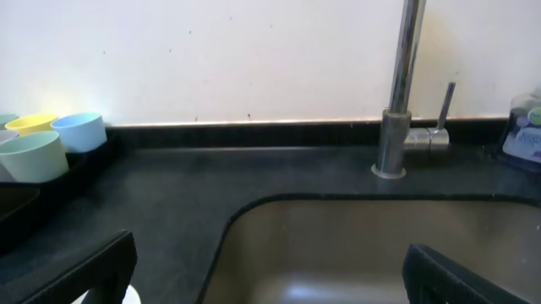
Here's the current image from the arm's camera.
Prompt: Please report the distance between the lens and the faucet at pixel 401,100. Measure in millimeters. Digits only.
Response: 362

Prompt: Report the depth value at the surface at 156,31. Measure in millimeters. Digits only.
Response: 450

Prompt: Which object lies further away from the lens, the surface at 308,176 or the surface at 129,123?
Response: surface at 129,123

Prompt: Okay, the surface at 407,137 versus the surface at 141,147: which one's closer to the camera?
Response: surface at 407,137

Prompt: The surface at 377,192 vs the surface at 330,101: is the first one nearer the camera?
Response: yes

